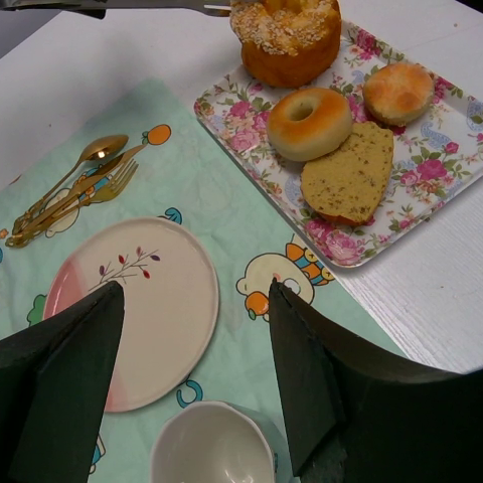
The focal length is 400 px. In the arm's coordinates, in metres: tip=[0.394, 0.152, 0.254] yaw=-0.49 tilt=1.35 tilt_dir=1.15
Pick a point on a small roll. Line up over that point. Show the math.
Small roll: pixel (398, 93)
Spot straight below the gripper: (282, 377)
Offset right in the picture ≈ 0.139 m
Offset up in the picture ≈ 0.256 m
Picture right, in the arm's axes = (cos(yaw), sin(yaw)) = (cos(-0.49), sin(-0.49)) = (0.882, -0.471)
Picture up, in the arm's axes = (-sin(yaw), cos(yaw)) = (0.471, 0.882)
Move = offset right × picture right + offset up × picture up = 0.139 × (0.882, -0.471) + 0.256 × (0.471, 0.882) = (0.243, 0.160) m
Target = tip + move = (0.394, 0.152) + (0.243, 0.160) = (0.637, 0.312) m
Distance to move = √(0.243² + 0.160²) = 0.291 m
Lined up before moving (within 0.02 m)? 0.291 ≥ 0.02, so no
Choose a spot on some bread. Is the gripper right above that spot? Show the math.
Bread: pixel (345, 181)
Spot straight below the gripper: (282, 377)
Offset right in the picture ≈ 0.077 m
Offset up in the picture ≈ 0.175 m
Picture right, in the arm's axes = (cos(yaw), sin(yaw)) = (cos(-0.49), sin(-0.49)) = (0.882, -0.471)
Picture up, in the arm's axes = (-sin(yaw), cos(yaw)) = (0.471, 0.882)
Move = offset right × picture right + offset up × picture up = 0.077 × (0.882, -0.471) + 0.175 × (0.471, 0.882) = (0.150, 0.118) m
Target = tip + move = (0.394, 0.152) + (0.150, 0.118) = (0.544, 0.270) m
Distance to move = √(0.150² + 0.118²) = 0.191 m
Lined up (within 0.02 m)? 0.191 ≥ 0.02, so no
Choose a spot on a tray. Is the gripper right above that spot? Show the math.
Tray: pixel (455, 145)
Spot straight below the gripper: (282, 377)
Offset right in the picture ≈ 0.185 m
Offset up in the picture ≈ 0.210 m
Picture right, in the arm's axes = (cos(yaw), sin(yaw)) = (cos(-0.49), sin(-0.49)) = (0.882, -0.471)
Picture up, in the arm's axes = (-sin(yaw), cos(yaw)) = (0.471, 0.882)
Move = offset right × picture right + offset up × picture up = 0.185 × (0.882, -0.471) + 0.210 × (0.471, 0.882) = (0.262, 0.098) m
Target = tip + move = (0.394, 0.152) + (0.262, 0.098) = (0.656, 0.250) m
Distance to move = √(0.262² + 0.098²) = 0.280 m
Lined up (within 0.02 m)? 0.280 ≥ 0.02, so no
